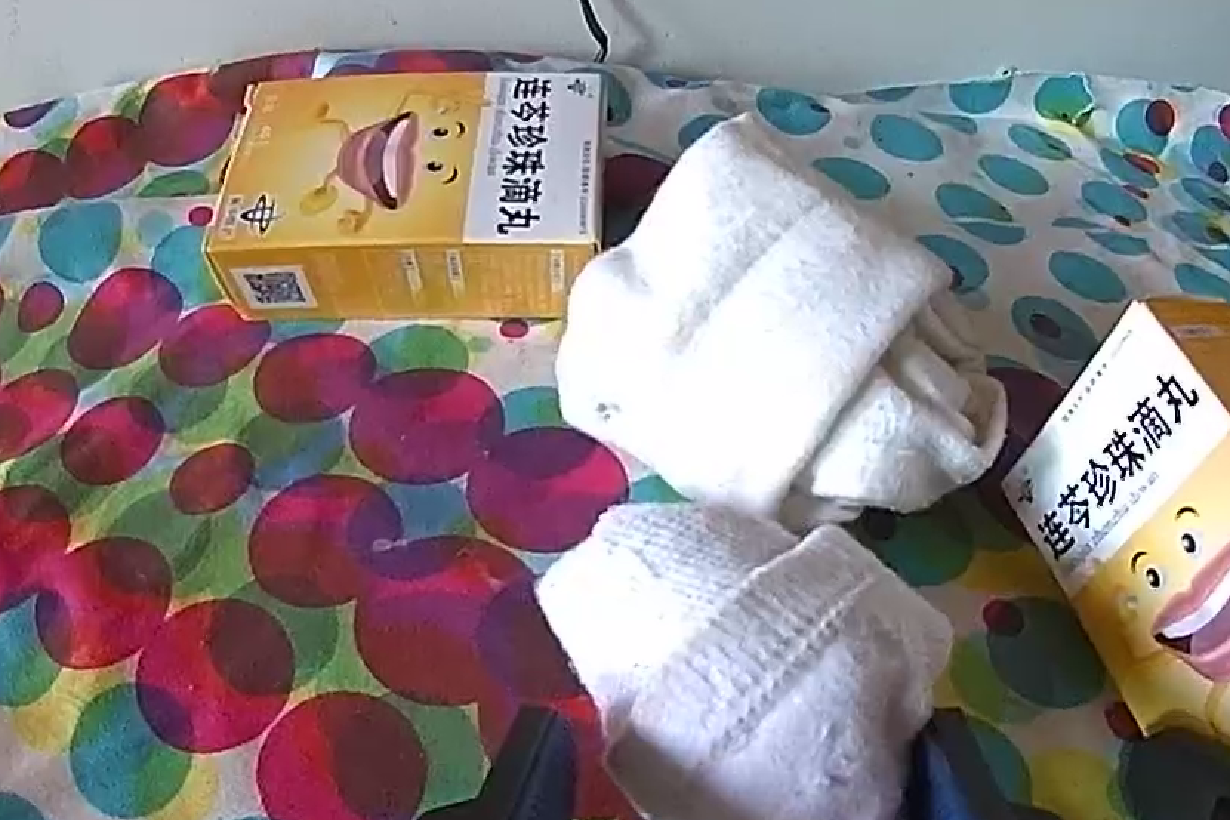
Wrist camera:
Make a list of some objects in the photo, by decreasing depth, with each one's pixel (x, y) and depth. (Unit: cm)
1. yellow medicine box: [387, 194]; 17.3 cm
2. white rolled sock: [764, 344]; 14.3 cm

